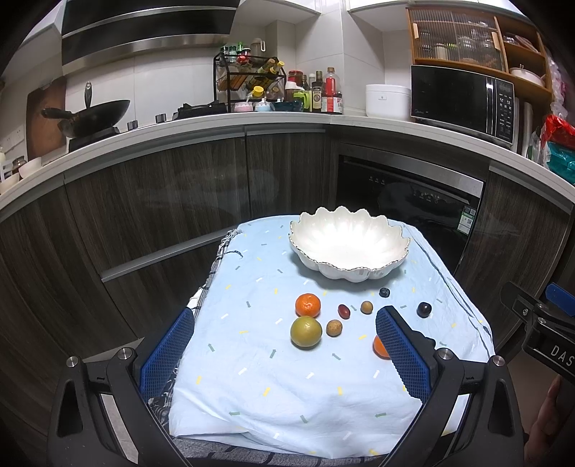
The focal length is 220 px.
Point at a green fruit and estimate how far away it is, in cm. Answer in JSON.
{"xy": [306, 329], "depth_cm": 29.8}
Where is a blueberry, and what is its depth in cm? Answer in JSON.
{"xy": [424, 308], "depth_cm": 33.4}
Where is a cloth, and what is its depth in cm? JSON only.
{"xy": [246, 388], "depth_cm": 25.2}
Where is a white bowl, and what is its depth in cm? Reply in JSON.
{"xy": [354, 247], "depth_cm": 54.6}
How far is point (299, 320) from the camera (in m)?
0.31
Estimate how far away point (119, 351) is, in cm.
6.3
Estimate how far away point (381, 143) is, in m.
0.66
